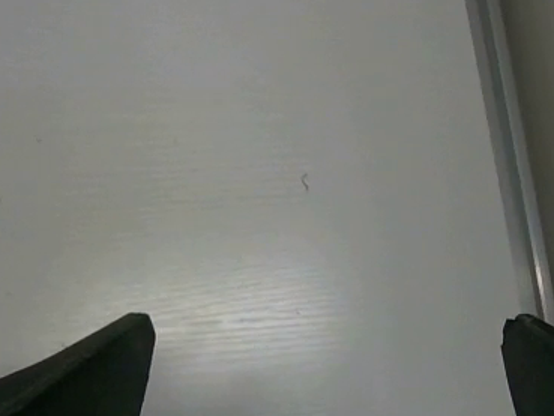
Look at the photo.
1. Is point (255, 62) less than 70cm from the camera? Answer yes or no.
Yes.
